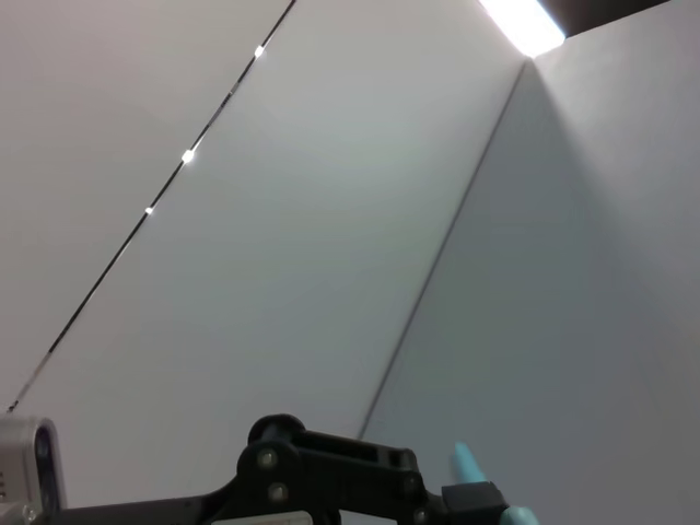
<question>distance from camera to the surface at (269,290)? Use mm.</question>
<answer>779mm</answer>
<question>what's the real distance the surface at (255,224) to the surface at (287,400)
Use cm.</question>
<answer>20.9cm</answer>
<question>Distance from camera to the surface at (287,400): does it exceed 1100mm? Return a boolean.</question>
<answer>False</answer>
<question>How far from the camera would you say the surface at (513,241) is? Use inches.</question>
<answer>32.3in</answer>
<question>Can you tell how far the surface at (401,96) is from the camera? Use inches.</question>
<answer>36.5in</answer>
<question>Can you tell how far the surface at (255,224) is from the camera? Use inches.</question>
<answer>30.7in</answer>
